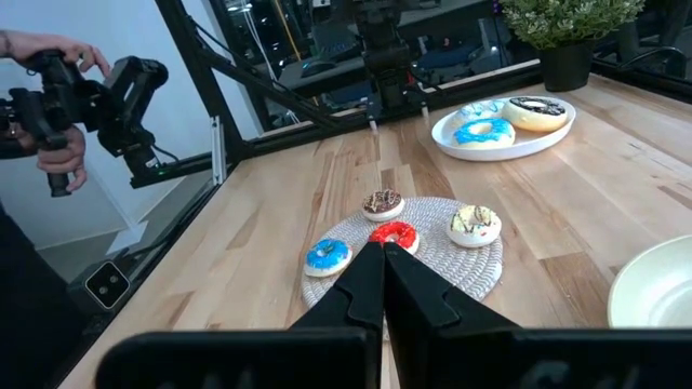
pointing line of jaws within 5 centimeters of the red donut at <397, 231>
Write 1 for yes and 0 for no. 0
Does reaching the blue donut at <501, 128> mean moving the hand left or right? right
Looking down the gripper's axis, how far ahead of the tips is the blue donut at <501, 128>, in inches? about 14.5 inches
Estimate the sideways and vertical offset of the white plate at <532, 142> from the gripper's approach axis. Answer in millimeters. right by 210 millimeters, down by 33 millimeters
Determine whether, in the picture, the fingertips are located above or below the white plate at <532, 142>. below
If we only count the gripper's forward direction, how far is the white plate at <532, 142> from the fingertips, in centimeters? about 33.1 centimeters
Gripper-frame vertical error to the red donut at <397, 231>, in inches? down by 3.7 inches
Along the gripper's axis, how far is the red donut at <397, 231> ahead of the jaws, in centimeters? about 20.7 centimeters
